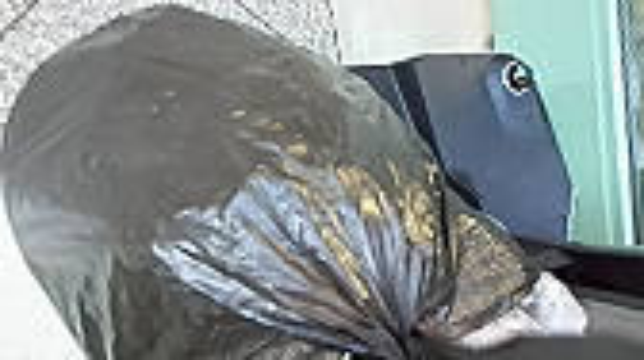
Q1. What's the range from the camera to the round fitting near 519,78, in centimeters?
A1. Approx. 58.8 centimeters.

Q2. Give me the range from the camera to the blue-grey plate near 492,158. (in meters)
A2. Approx. 0.551 meters.

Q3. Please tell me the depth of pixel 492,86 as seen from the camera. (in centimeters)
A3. Approx. 57.0 centimeters.

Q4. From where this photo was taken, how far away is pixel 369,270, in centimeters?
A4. Approx. 11.8 centimeters.

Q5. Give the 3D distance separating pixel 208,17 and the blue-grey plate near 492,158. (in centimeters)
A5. Approx. 47.2 centimeters.

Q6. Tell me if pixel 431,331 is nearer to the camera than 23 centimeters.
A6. Yes.

